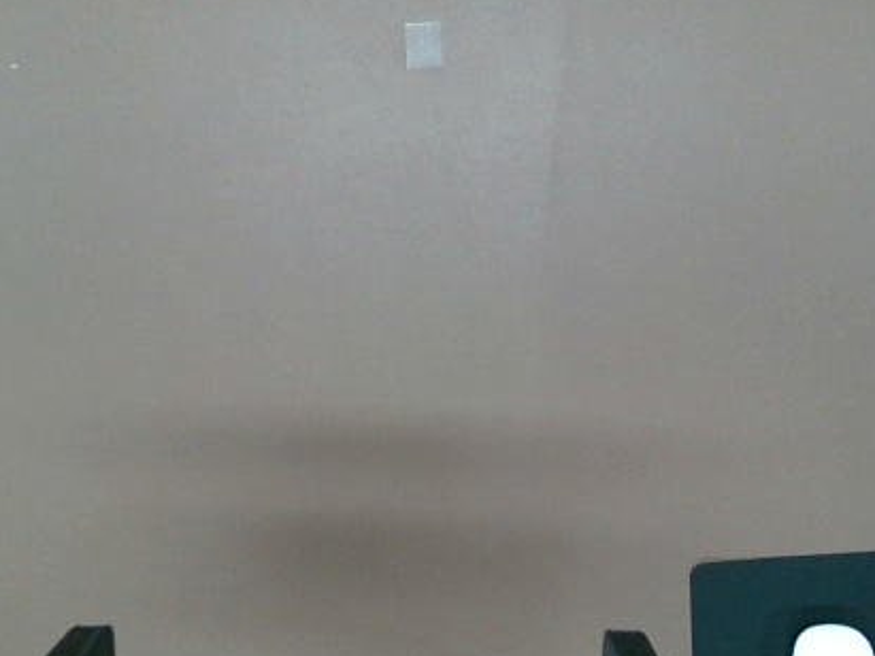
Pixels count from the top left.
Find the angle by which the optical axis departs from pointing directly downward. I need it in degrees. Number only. 6
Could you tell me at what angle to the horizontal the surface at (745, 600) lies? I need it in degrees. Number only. 1
